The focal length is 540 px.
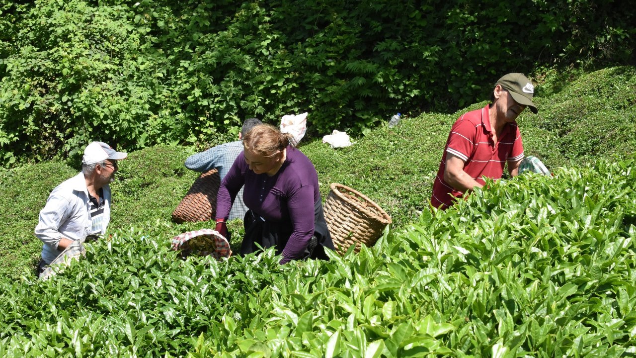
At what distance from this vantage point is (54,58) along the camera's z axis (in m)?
10.1

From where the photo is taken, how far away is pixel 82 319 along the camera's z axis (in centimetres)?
268

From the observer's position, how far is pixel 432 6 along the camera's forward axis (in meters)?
10.1

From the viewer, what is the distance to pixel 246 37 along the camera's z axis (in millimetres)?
10414

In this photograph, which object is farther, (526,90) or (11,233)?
(11,233)

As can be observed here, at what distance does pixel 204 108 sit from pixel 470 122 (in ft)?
23.4

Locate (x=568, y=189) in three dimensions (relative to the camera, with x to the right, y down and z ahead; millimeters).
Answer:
(1593, 68, 3459)

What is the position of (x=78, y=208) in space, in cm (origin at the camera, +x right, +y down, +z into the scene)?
(-195, 24, 444)

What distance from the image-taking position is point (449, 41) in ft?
31.8

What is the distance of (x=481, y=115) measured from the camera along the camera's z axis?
3.89 meters

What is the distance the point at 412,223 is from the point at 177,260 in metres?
1.45

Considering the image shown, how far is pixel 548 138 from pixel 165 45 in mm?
7487

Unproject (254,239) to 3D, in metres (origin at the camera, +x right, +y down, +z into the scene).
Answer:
(-0.48, 0.46, 4.12)

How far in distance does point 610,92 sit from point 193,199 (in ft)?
20.1

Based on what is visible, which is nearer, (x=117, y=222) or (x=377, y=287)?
(x=377, y=287)

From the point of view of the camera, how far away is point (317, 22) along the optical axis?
35.2 ft

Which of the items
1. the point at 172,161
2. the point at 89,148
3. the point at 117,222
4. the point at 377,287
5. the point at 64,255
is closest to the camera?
the point at 377,287

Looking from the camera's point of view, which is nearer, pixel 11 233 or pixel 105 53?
pixel 11 233

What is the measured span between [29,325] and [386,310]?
6.58ft

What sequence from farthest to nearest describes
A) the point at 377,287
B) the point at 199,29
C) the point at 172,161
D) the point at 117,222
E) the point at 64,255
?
the point at 199,29
the point at 172,161
the point at 117,222
the point at 64,255
the point at 377,287

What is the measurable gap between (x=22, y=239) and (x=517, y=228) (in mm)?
6455

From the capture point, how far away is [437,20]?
10.0 meters

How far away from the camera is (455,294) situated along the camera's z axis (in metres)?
2.21
